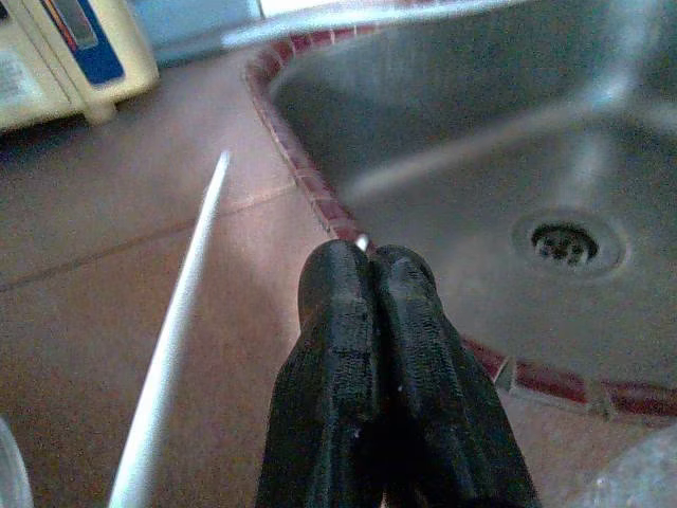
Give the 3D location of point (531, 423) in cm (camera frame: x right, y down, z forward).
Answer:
(4.0, 3.5, 9.0)

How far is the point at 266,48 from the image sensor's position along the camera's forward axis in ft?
1.010

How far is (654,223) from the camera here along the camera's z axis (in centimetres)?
34.5

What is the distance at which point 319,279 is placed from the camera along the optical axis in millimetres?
88

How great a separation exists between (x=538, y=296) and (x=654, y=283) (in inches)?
3.31

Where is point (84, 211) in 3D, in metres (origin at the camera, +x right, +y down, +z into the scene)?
(-0.119, -0.021, 0.196)

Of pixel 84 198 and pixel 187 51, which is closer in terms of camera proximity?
pixel 84 198

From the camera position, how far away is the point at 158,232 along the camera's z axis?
176mm

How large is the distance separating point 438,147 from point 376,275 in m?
0.342

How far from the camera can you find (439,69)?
0.356 meters

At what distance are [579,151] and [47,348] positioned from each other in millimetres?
433

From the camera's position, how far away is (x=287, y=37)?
1.034 feet

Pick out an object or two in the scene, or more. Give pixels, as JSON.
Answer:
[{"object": "thin white stick", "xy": [175, 328]}]

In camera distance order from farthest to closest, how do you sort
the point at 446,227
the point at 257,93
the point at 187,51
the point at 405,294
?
the point at 446,227 → the point at 187,51 → the point at 257,93 → the point at 405,294

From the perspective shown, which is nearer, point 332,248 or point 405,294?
point 405,294

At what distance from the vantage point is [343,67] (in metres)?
0.327

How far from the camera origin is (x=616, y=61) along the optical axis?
40.4cm

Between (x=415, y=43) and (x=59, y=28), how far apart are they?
0.243m
